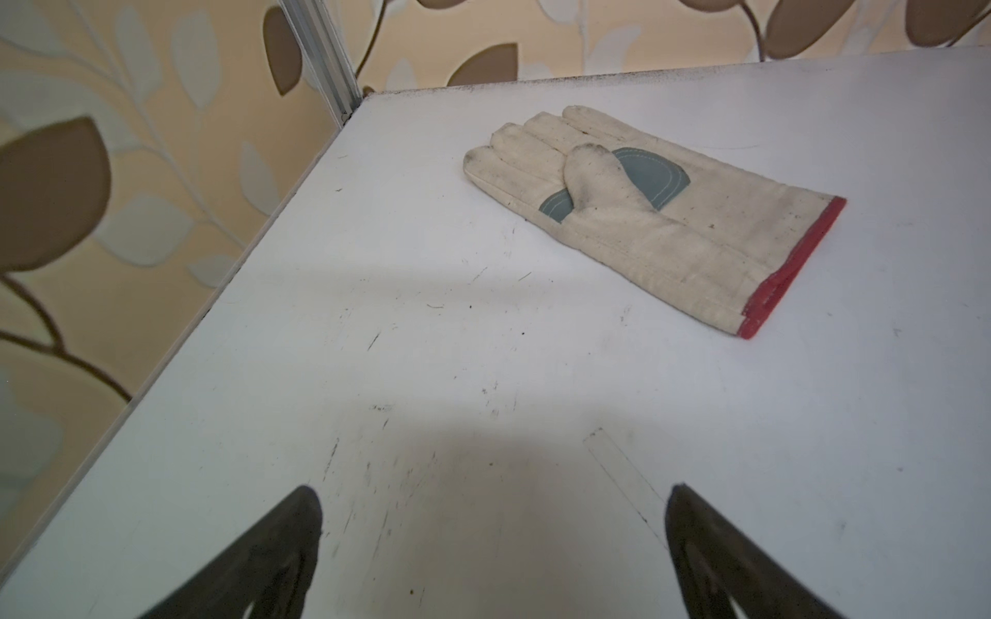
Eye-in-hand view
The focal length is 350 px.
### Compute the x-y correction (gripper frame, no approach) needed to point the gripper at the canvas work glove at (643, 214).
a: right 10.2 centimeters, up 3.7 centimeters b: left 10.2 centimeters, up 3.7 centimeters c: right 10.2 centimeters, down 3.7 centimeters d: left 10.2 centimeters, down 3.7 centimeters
a

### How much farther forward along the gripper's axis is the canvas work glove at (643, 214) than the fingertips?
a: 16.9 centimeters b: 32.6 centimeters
a

